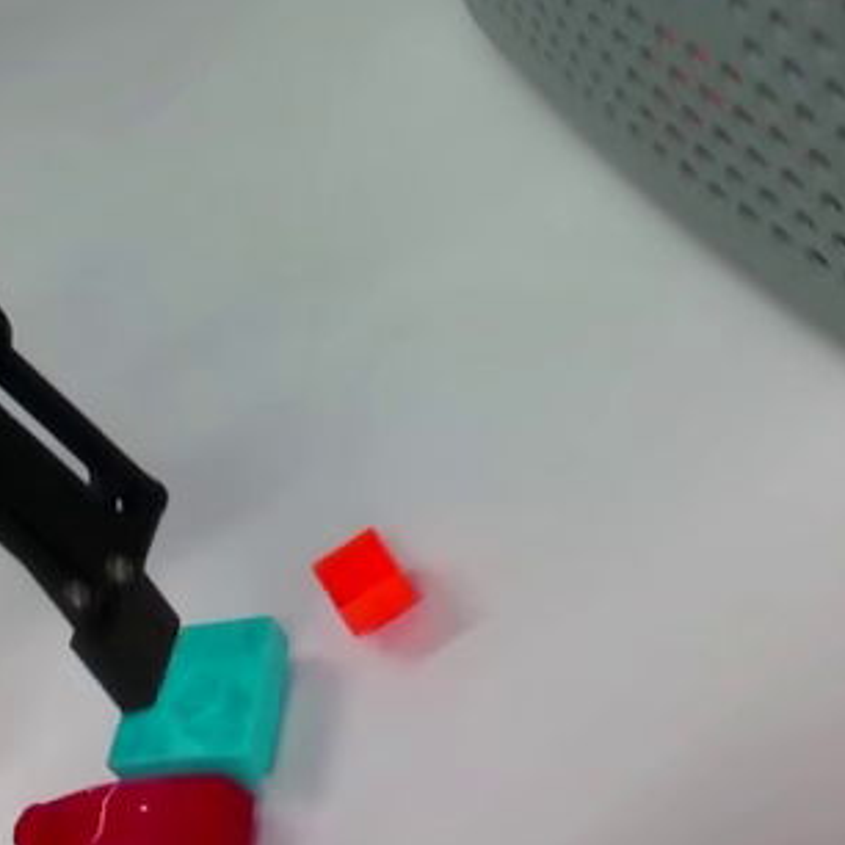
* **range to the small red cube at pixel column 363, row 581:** 34 centimeters
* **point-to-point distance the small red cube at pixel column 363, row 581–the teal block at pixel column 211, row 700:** 4 centimeters
